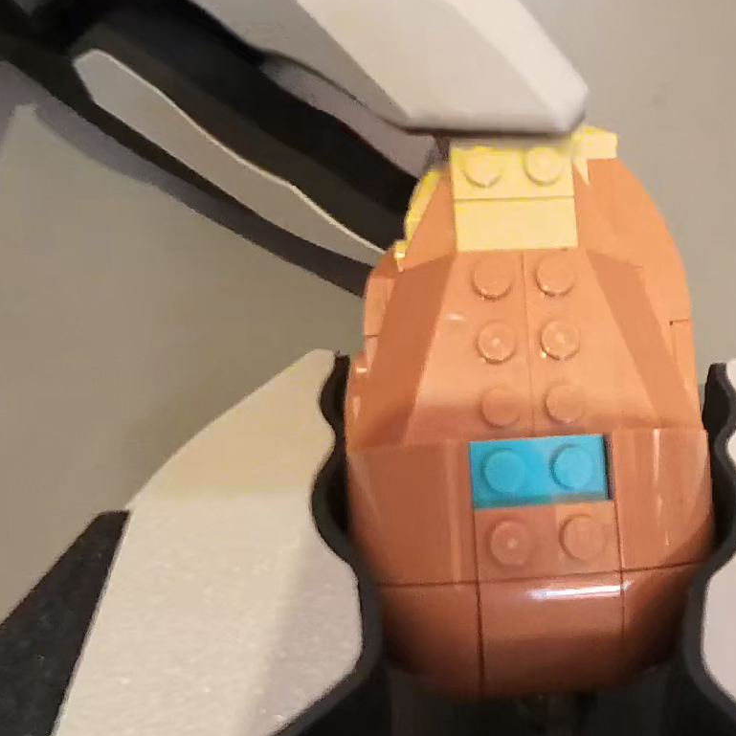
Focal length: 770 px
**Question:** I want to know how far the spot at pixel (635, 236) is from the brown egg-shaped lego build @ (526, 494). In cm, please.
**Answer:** The segment joining the spot at pixel (635, 236) and the brown egg-shaped lego build @ (526, 494) has a length of 4.1 centimetres.

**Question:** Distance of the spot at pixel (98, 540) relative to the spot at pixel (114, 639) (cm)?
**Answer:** As the crow flies, the spot at pixel (114, 639) to the spot at pixel (98, 540) is 1.6 centimetres.

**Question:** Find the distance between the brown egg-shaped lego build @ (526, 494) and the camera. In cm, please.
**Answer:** From the viewpoint of this photo, the brown egg-shaped lego build @ (526, 494) is 8.6 centimetres away.

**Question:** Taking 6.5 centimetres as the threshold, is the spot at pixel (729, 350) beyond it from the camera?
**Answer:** yes

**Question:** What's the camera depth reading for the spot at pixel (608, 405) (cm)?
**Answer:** From the lens, the spot at pixel (608, 405) is about 8.9 centimetres away.

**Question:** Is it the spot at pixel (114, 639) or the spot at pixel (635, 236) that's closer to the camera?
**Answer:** Between the spot at pixel (114, 639) and the spot at pixel (635, 236), the lens is nearest to the spot at pixel (114, 639).

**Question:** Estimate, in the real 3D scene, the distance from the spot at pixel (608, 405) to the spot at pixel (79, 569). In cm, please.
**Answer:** The vector from the spot at pixel (608, 405) to the spot at pixel (79, 569) has a length of 6.1 centimetres.

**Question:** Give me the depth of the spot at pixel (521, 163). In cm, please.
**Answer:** The camera is separated from the spot at pixel (521, 163) by 10.1 centimetres.

